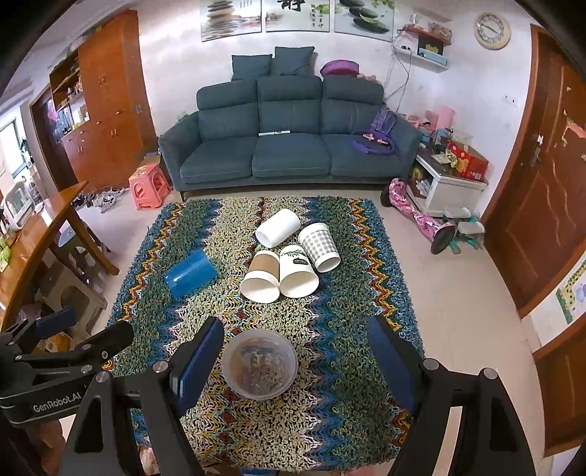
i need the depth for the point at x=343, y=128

67.4 inches

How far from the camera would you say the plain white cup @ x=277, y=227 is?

19.0 inches

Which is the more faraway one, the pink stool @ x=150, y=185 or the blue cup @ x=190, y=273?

The pink stool

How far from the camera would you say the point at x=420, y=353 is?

13.3 inches

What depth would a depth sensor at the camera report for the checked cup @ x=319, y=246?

17.2 inches

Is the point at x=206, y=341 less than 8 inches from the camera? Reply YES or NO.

YES

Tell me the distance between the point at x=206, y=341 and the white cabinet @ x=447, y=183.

69.7 inches

